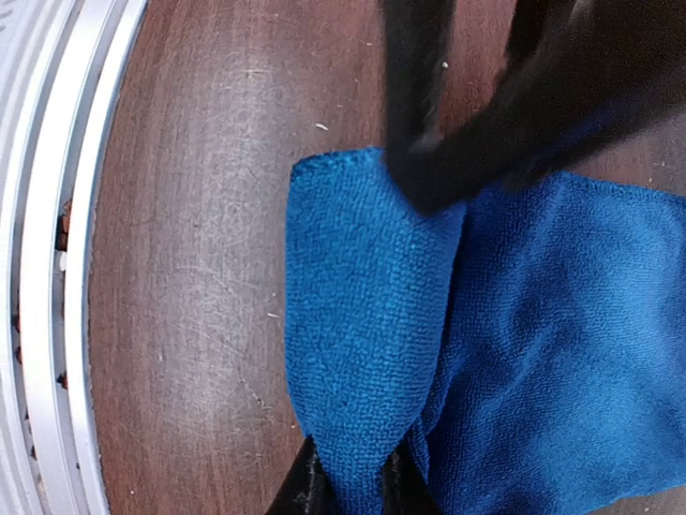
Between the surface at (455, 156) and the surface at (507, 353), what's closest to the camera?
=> surface at (455, 156)
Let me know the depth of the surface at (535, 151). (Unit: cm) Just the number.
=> 4.7
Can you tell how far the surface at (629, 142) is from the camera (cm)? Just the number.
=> 12.2
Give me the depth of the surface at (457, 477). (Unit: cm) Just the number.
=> 10.7
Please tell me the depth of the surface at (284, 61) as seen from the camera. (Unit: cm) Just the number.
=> 11.7
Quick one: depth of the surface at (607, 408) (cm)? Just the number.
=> 11.0
